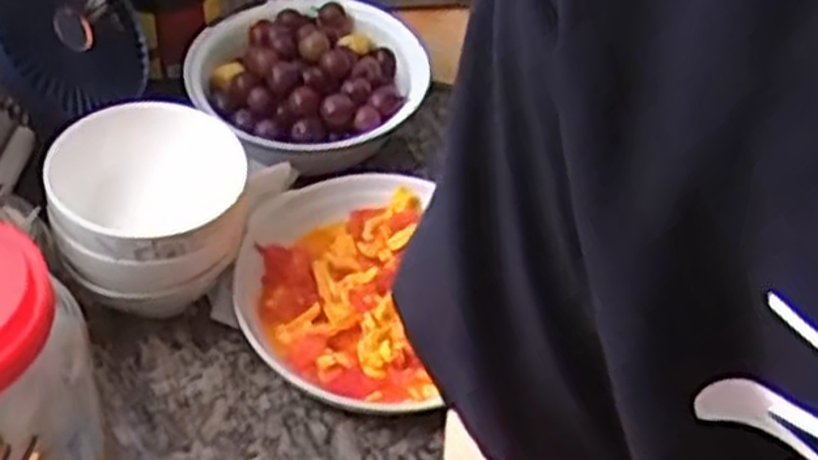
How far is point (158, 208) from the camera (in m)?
0.689
